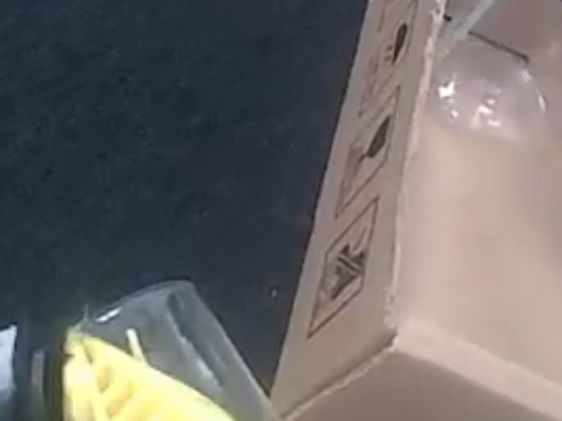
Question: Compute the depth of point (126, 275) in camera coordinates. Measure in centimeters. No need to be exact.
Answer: 21 cm

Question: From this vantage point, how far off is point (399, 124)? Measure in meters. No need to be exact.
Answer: 0.22 m

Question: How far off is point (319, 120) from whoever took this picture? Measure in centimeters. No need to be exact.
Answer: 26 cm

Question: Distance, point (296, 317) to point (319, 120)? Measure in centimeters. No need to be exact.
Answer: 7 cm

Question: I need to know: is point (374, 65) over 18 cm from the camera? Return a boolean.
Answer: True

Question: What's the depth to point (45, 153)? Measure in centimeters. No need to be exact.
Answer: 22 cm

